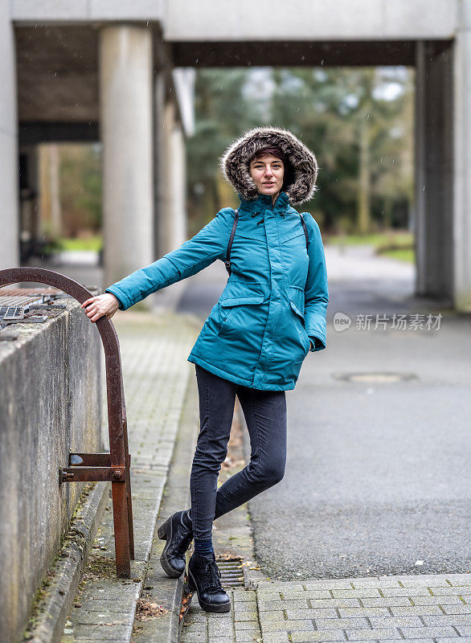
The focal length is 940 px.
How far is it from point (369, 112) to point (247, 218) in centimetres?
6241

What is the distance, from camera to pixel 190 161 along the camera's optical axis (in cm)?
6181

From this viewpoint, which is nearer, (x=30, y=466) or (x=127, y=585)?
(x=30, y=466)

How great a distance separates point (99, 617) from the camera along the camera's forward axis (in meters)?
3.66

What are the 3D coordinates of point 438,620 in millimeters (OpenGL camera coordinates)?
(833, -1225, -3871)

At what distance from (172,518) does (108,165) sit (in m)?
13.2

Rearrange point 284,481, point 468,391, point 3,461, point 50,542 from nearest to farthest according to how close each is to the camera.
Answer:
point 3,461 < point 50,542 < point 284,481 < point 468,391

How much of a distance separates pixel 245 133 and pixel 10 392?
71.8 inches

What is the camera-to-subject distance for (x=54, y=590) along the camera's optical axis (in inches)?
140

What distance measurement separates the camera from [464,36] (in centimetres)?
1666

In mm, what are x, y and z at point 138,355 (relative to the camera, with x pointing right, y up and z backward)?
(-1221, -431, -11891)

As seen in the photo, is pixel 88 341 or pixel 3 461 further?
pixel 88 341

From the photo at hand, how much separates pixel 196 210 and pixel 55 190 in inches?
598

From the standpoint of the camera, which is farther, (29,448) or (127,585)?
(127,585)

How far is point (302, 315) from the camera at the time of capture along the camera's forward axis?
4.01m

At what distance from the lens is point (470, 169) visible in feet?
54.4

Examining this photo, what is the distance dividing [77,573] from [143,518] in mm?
1166

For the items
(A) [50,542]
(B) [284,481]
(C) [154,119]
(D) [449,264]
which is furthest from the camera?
(C) [154,119]

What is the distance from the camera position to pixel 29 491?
3.31 metres

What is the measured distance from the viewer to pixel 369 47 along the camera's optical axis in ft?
60.1

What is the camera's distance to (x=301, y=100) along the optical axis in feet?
209

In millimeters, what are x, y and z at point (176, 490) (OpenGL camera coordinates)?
(-369, -1057, -5891)

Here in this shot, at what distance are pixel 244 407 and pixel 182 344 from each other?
9.04m
